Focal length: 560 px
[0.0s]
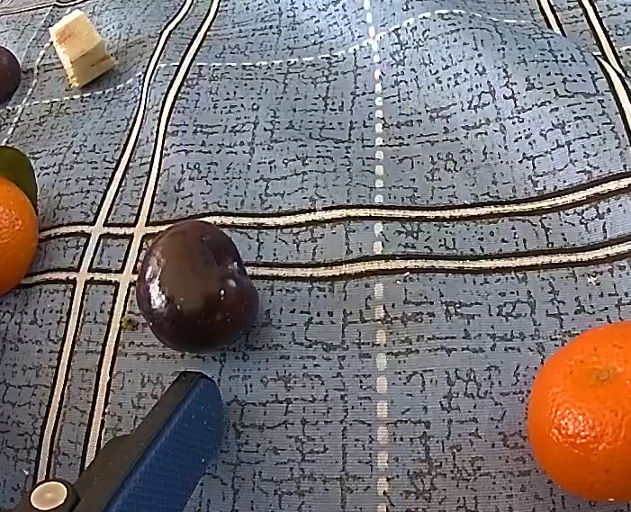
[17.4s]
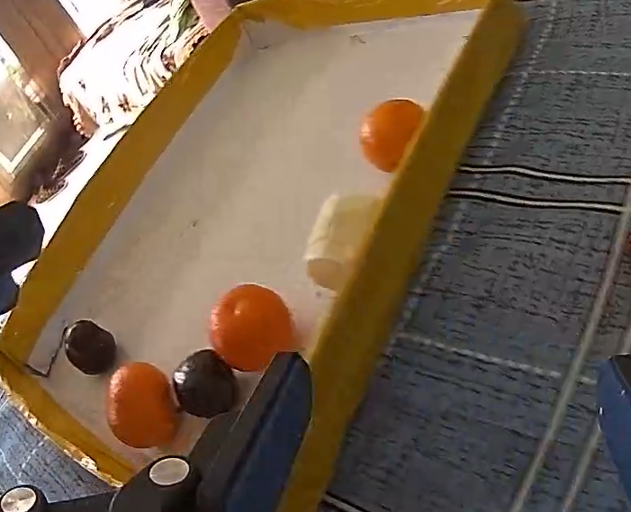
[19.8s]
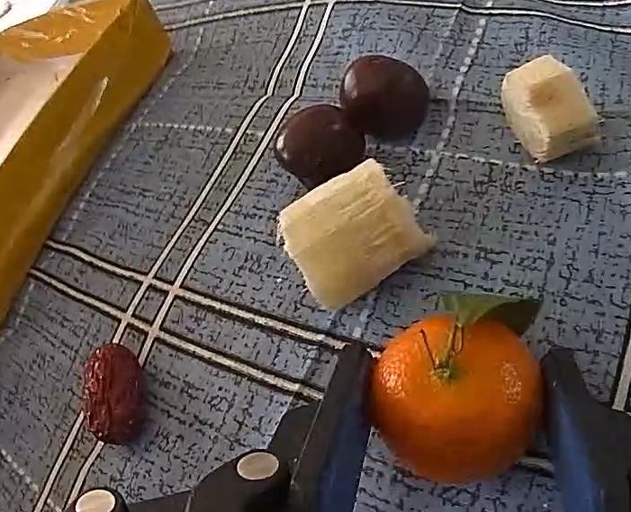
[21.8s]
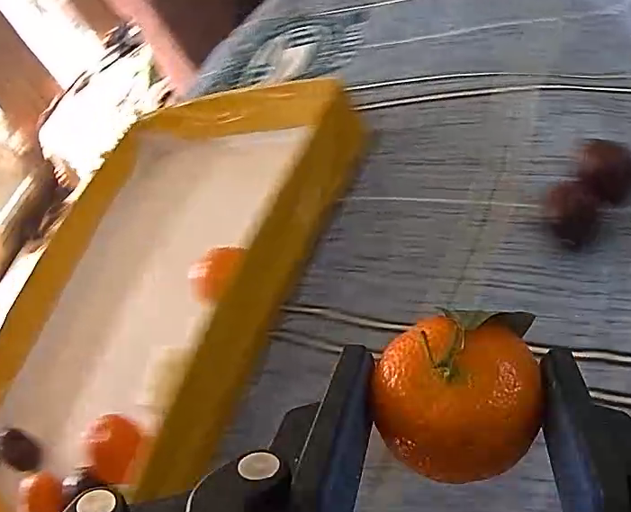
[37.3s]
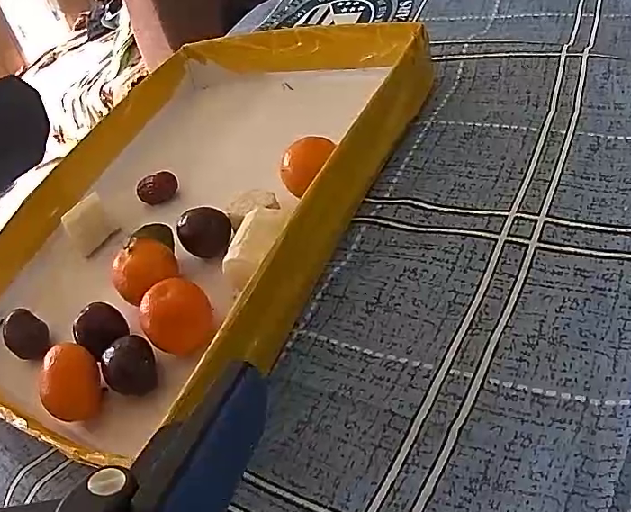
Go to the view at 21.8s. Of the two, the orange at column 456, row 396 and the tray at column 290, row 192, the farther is the tray.
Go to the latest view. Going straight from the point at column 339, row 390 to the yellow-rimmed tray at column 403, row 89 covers 18.0 cm.
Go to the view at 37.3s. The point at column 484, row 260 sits 23.6 cm from the camera.
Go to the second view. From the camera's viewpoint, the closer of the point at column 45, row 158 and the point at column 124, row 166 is the point at column 124, row 166.
